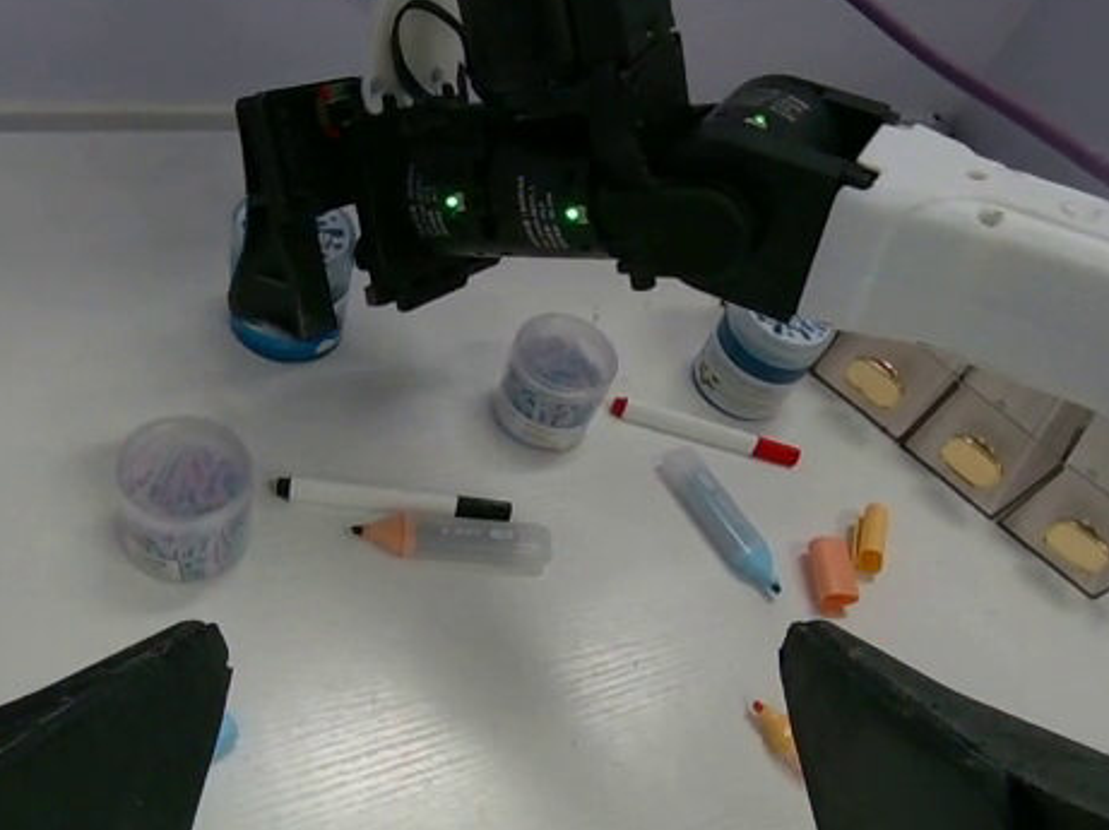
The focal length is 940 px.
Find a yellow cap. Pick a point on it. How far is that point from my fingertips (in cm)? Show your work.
Where the fingertips would meet: at (501, 638), depth: about 14.9 cm
Yellow cap: at (876, 520), depth: about 55.9 cm
Forward = object depth - fingertip depth = 55.9 - 14.9 = 41.0 cm
Right of the fingertips: about 20.7 cm
Down from the fingertips: about -2.5 cm
Straight-line distance = sqrt(forward^2 + right^2 + down^2) = sqrt(41.0^2 + 20.7^2 + (-2.5)^2) = 46.0 cm
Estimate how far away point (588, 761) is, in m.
0.448
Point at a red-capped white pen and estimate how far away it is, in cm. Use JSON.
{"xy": [672, 424], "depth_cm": 57.3}
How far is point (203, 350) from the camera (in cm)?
51.1
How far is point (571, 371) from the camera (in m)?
0.510
